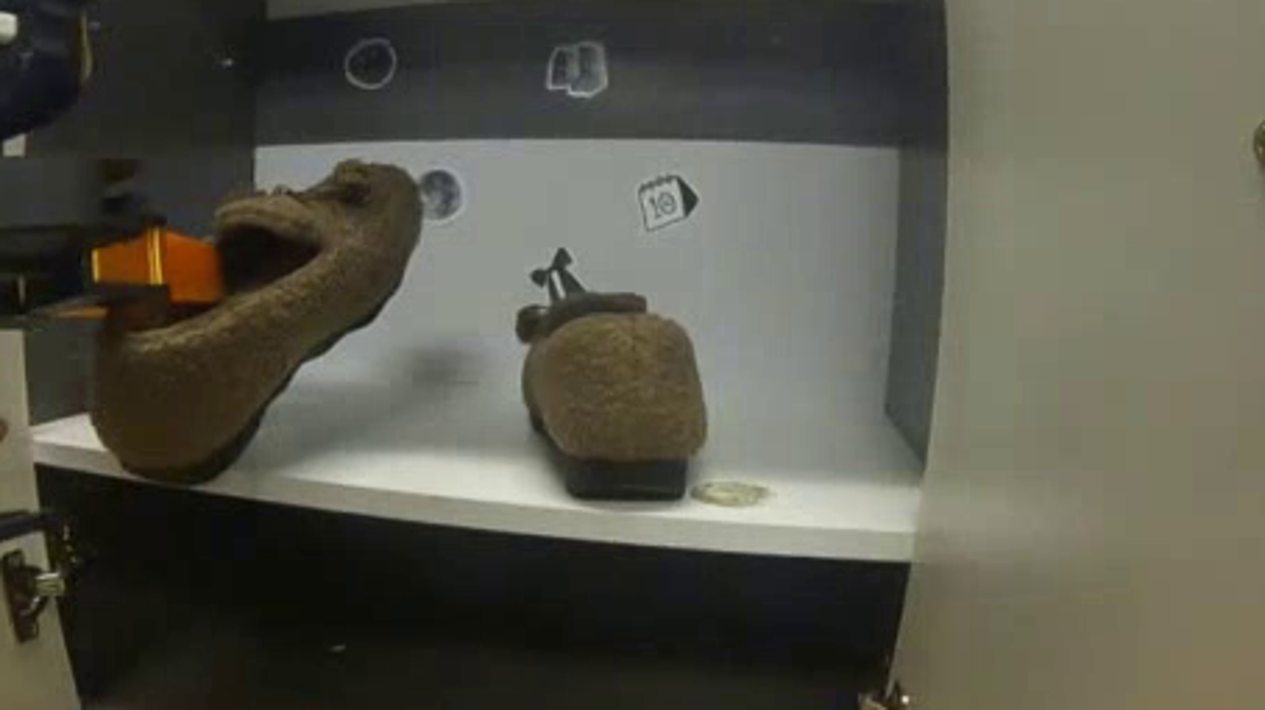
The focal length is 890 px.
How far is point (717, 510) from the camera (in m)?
0.38
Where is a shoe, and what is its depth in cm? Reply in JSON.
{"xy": [611, 382], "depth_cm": 37.7}
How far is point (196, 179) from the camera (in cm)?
60.1
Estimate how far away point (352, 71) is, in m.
0.65
